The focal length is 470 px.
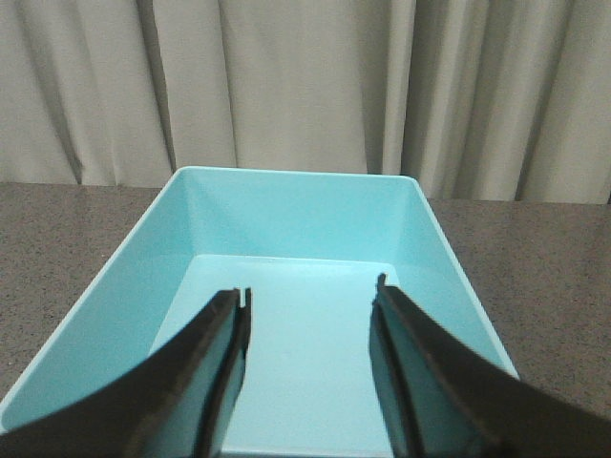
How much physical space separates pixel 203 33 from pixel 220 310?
0.538 metres

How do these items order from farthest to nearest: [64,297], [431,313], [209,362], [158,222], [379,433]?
[64,297] → [158,222] → [431,313] → [379,433] → [209,362]

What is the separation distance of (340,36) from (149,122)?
27.3cm

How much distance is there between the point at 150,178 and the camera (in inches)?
26.39

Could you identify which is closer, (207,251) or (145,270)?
(145,270)

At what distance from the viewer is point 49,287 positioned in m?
0.453

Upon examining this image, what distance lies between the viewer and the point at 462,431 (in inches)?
2.55

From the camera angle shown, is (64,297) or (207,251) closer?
(64,297)

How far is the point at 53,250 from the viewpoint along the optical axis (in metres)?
0.514

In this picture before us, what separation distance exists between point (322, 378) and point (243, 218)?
0.193 m

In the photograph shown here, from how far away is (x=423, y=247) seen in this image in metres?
0.404

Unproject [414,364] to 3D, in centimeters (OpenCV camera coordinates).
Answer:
(2.0, 2.8, 8.5)

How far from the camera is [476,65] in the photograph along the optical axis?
0.637 m

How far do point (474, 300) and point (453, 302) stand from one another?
0.098 feet

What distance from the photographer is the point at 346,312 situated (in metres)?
0.433

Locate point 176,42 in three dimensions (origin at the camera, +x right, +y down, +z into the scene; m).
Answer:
(-0.159, -0.202, 0.576)

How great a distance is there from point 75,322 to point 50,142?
1.537 ft

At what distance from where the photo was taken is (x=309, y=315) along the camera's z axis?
0.427 m

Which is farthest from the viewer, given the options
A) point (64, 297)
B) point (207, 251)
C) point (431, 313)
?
point (207, 251)

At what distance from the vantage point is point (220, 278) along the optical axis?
0.474m

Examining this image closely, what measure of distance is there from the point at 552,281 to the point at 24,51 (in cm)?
67.8

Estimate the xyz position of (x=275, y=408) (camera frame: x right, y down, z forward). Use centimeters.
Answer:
(-2.2, 14.3, 33.4)

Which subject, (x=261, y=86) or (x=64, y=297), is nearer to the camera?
(x=64, y=297)
